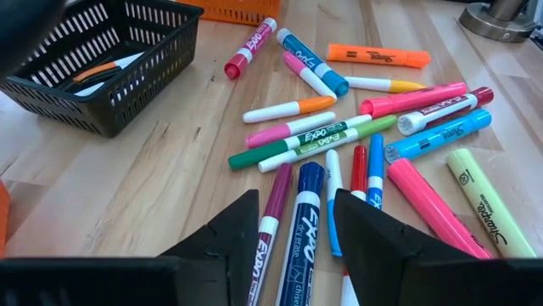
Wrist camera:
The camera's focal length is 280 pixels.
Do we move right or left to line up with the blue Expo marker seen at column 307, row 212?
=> right
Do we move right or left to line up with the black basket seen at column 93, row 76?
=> left
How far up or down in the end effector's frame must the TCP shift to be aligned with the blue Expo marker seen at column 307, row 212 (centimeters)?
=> 3.7 down
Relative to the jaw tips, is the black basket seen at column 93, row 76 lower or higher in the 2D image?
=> higher
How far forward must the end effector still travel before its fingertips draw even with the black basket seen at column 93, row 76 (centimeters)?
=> 16.0
